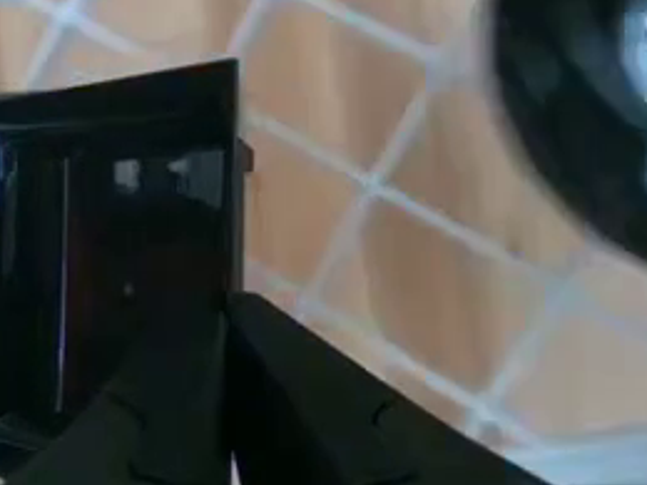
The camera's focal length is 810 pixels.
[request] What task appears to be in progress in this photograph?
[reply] The gripper appears to be reaching for or handling the glossy black, square-cornered object at the left.
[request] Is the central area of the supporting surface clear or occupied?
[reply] Clear
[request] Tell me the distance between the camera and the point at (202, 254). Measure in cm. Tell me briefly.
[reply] Close to 12.8 cm.
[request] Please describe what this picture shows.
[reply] A blurry close-up shows a glossy black, square-cornered object at the left and a rounded black object at the upper right, on a tan surface with a pattern of pale crossing lines, with dark gripper parts at the bottom.
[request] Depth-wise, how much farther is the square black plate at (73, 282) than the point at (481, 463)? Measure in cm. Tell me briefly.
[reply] The square black plate at (73, 282) is farther by 6.3 cm.
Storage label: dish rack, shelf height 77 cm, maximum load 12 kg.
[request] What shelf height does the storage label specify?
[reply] The label specifies a shelf height of 77 cm.
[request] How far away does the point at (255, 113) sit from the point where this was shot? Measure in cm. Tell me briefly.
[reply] It's about 29.7 cm away.
